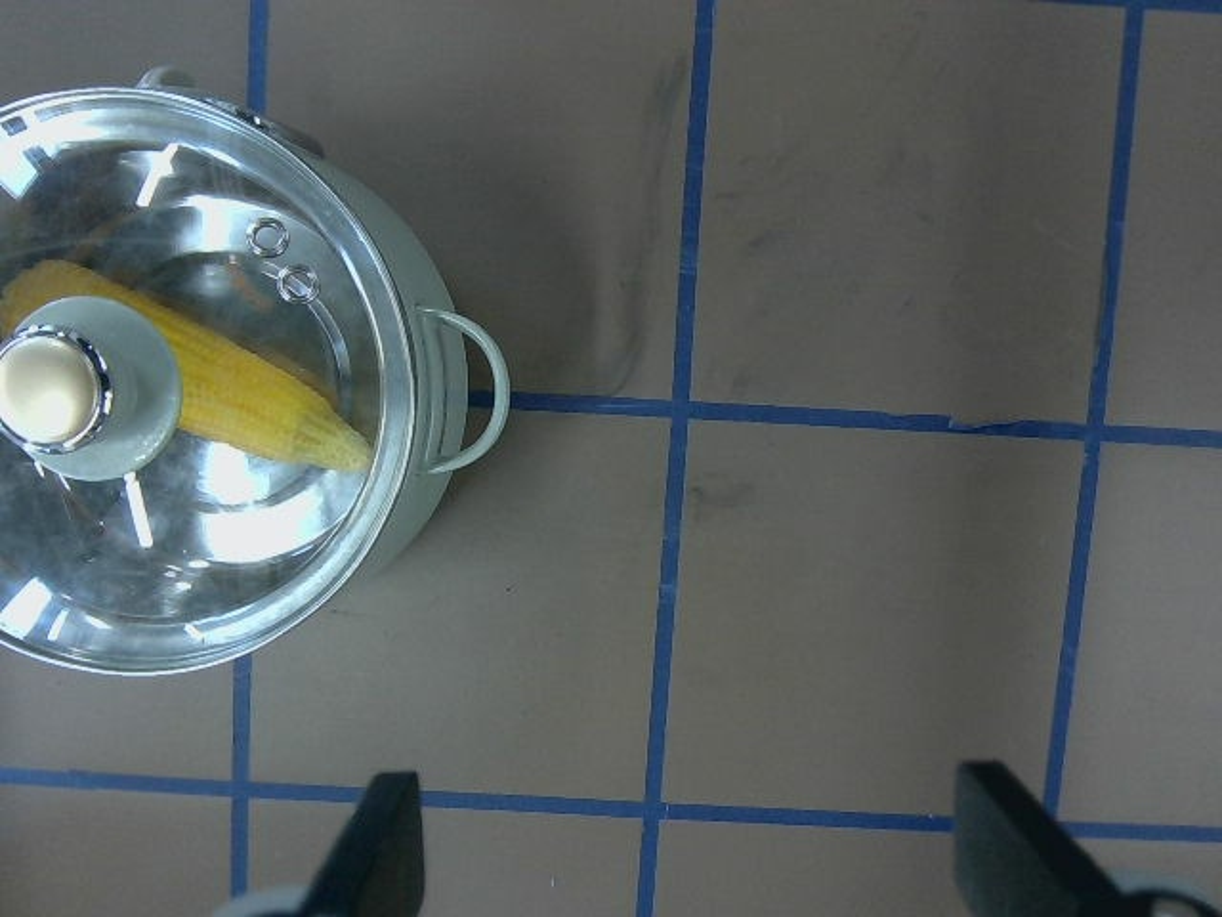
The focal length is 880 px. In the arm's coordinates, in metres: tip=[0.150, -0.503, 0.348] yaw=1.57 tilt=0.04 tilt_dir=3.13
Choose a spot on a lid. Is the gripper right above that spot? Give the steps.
Lid: pixel (205, 449)
Going straight down, the gripper lands at: (638, 530)
Offset right in the picture ~ -0.202 m
Offset up in the picture ~ 0.053 m
Picture right, in the arm's axes = (cos(yaw), sin(yaw)) = (cos(1.57), sin(1.57)) = (0.001, 1.000)
Picture up, in the arm's axes = (-sin(yaw), cos(yaw)) = (-1.000, 0.001)
Move = offset right * picture right + offset up * picture up = -0.202 * (0.001, 1.000) + 0.053 * (-1.000, 0.001) = (-0.053, -0.202) m
New position = tip + move = (0.150, -0.503) + (-0.053, -0.202) = (0.097, -0.705) m
Length of the move = sqrt((-0.053)**2 + (-0.202)**2) = 0.209 m
Lined up (within 0.02 m)? 0.209 >= 0.02, so no
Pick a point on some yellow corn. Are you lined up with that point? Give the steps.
Yellow corn: pixel (243, 402)
Going straight down, the gripper lands at: (638, 530)
Offset right in the picture ~ -0.183 m
Offset up in the picture ~ 0.075 m
Picture right, in the arm's axes = (cos(yaw), sin(yaw)) = (cos(1.57), sin(1.57)) = (0.001, 1.000)
Picture up, in the arm's axes = (-sin(yaw), cos(yaw)) = (-1.000, 0.001)
Move = offset right * picture right + offset up * picture up = -0.183 * (0.001, 1.000) + 0.075 * (-1.000, 0.001) = (-0.075, -0.183) m
New position = tip + move = (0.150, -0.503) + (-0.075, -0.183) = (0.075, -0.686) m
Length of the move = sqrt((-0.075)**2 + (-0.183)**2) = 0.198 m
Lined up (within 0.02 m)? 0.198 >= 0.02, so no
